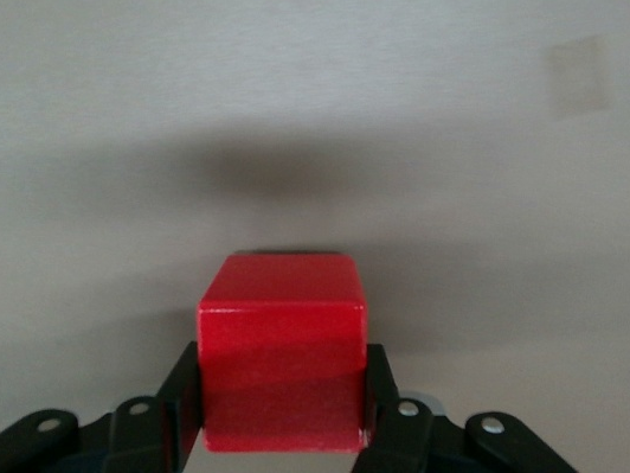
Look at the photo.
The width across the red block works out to 5.0 centimeters.
